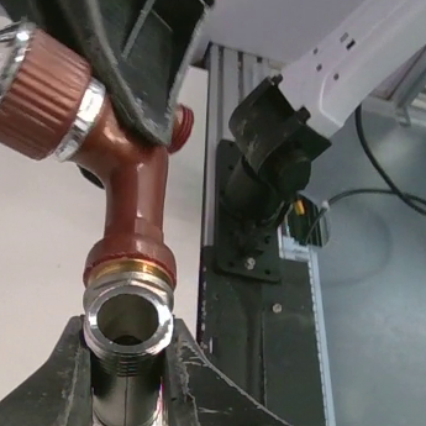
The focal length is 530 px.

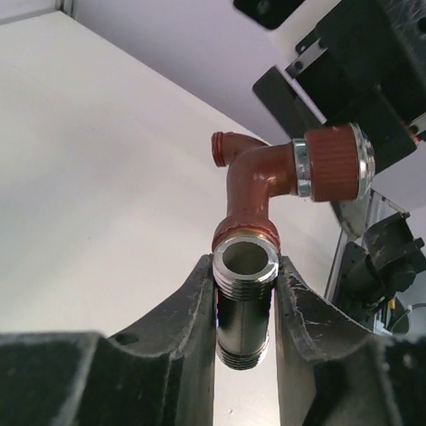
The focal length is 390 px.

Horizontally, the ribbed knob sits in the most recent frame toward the right.
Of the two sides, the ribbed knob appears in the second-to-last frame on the left.
